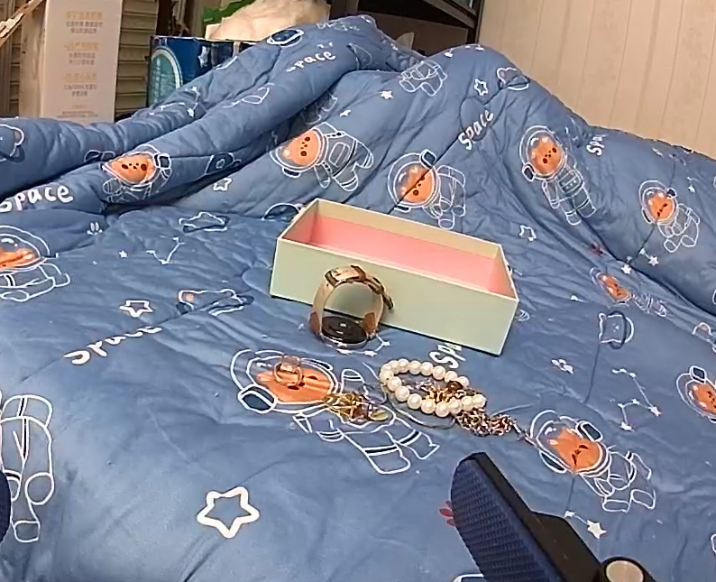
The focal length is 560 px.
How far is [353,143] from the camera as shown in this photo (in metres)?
0.63

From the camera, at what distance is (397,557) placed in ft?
0.73

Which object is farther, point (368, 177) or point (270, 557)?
point (368, 177)

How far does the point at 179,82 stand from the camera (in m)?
0.78

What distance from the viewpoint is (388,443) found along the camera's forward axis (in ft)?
0.99

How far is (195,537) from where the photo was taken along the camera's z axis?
0.21 metres

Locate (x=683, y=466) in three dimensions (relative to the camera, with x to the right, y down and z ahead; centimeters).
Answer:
(25.7, 12.7, 35.5)

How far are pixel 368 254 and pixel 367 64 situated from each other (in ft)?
1.13

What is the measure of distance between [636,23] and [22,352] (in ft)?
5.42

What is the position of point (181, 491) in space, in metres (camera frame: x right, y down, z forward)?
(-0.077, 0.091, 0.229)

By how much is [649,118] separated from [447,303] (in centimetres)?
132.0

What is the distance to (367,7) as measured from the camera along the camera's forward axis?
156.1 centimetres

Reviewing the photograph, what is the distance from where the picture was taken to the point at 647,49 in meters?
1.32

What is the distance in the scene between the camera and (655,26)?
1282mm

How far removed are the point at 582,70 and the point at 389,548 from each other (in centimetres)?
156.8

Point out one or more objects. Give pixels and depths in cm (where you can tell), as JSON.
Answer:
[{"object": "pearl bracelet", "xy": [419, 386]}, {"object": "ring", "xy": [289, 370]}, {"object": "tall carton", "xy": [81, 57], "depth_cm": 67.8}, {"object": "watch", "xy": [349, 309], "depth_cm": 44.9}, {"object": "pale green box", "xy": [392, 291], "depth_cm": 43.8}]

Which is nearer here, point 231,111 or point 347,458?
point 347,458

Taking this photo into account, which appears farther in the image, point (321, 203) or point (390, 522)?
point (321, 203)
